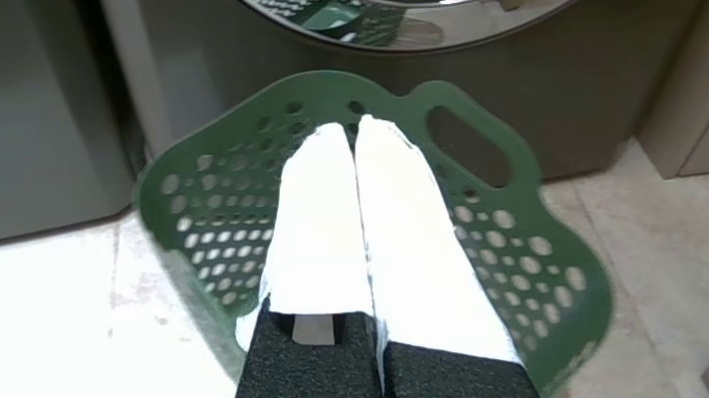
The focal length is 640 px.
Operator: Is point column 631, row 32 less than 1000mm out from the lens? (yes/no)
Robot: Yes
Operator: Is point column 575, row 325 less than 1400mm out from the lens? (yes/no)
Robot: Yes
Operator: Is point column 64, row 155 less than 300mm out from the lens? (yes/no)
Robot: No
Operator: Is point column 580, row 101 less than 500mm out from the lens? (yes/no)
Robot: No
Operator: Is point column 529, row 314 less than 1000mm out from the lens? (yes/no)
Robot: Yes
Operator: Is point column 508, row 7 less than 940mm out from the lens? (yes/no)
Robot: Yes
